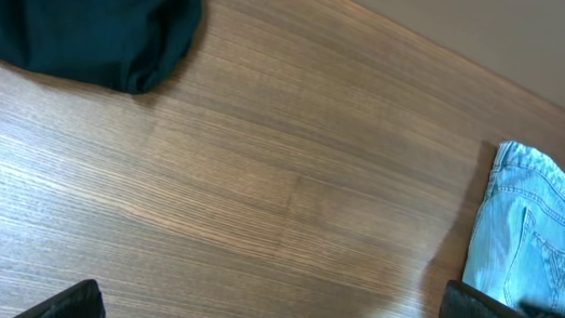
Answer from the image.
Pixel (38, 64) closer than pixel (453, 119)?

yes

Could you tell me how far apart pixel (453, 119) and pixel (38, 64) really are?

20.0 inches

Check if pixel (292, 259) is closer to camera than pixel (384, 7).

yes

Estimate the camera's range to pixel (265, 79).

16.7 inches

What depth would a depth sensor at the camera report for pixel (323, 103)?

17.4 inches

Depth estimate for pixel (546, 80), please.

22.0 inches

Pixel (384, 7) from pixel (323, 103), distance?

7.3 inches

Estimate the distance that separates pixel (265, 79) and pixel (292, 259).

8.3 inches

